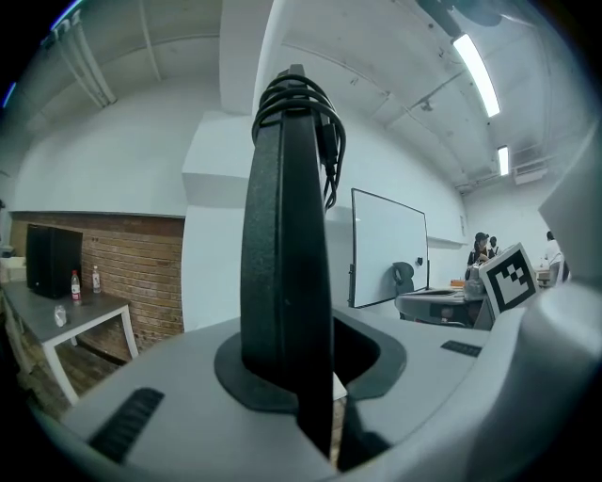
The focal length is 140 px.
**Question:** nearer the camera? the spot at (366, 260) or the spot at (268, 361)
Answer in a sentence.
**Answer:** Between the spot at (366, 260) and the spot at (268, 361), the one that comes first in depth is the spot at (268, 361).

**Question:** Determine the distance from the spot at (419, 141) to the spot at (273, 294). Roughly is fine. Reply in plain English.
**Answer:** Straight-line distance, the spot at (419, 141) to the spot at (273, 294): 3213 mm.

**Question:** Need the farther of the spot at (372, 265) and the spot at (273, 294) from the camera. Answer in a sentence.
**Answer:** Of the spot at (372, 265) and the spot at (273, 294), the camera is farther from the spot at (372, 265).

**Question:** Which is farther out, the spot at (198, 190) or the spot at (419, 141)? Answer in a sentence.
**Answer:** Of the spot at (198, 190) and the spot at (419, 141), the one sitting further away is the spot at (419, 141).

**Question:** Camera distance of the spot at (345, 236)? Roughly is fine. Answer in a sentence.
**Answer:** Along the camera's viewing axis, the spot at (345, 236) is 1316 mm out.

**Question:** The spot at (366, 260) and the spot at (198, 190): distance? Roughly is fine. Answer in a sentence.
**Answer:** Taking depth into account, the spot at (366, 260) and the spot at (198, 190) are 1231 mm apart.

